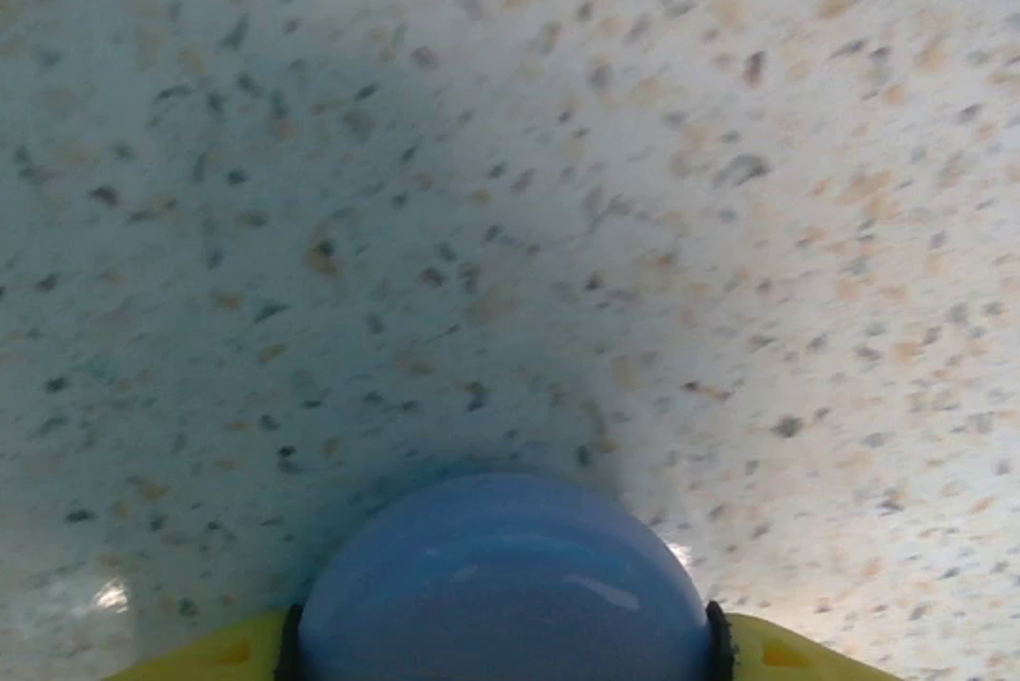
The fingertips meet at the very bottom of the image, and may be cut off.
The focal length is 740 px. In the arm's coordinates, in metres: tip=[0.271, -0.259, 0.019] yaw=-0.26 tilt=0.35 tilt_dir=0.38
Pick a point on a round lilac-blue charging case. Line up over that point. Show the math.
Round lilac-blue charging case: pixel (499, 668)
Where the gripper would land: (504, 662)
Offset right in the picture: about -0.004 m
Offset up in the picture: about 0.008 m
Picture right, in the arm's axes = (cos(yaw), sin(yaw)) = (cos(-0.26), sin(-0.26)) = (0.966, -0.257)
Picture up, in the arm's axes = (-sin(yaw), cos(yaw)) = (0.257, 0.966)
Move = offset right * picture right + offset up * picture up = -0.004 * (0.966, -0.257) + 0.008 * (0.257, 0.966) = (-0.002, 0.009) m
Goal = tip + move = (0.271, -0.259) + (-0.002, 0.009) = (0.269, -0.250) m
Length of the move = sqrt((-0.002)^2 + 0.009^2) = 0.009 m
Lined up to begin with (within 0.02 m)? 0.009 < 0.02, so yes
